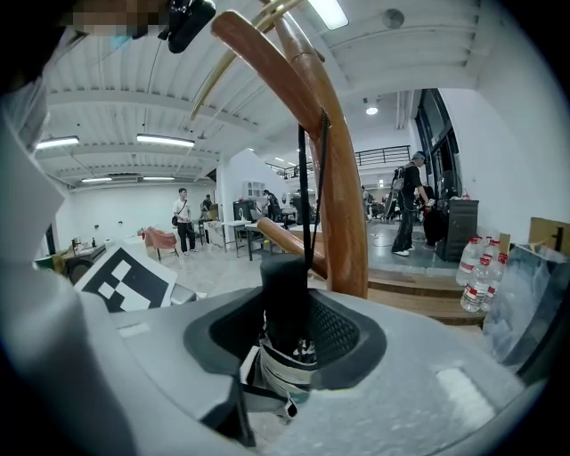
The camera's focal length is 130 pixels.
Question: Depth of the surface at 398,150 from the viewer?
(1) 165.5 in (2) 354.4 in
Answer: (1)

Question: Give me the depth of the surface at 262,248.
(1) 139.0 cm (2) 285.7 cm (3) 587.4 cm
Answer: (2)

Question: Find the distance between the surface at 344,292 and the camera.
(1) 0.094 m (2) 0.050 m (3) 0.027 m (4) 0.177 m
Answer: (1)

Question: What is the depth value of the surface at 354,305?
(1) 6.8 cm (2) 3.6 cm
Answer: (1)

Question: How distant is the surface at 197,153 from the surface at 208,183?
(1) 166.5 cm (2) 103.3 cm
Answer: (1)

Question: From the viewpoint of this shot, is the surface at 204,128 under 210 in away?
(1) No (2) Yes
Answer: (2)

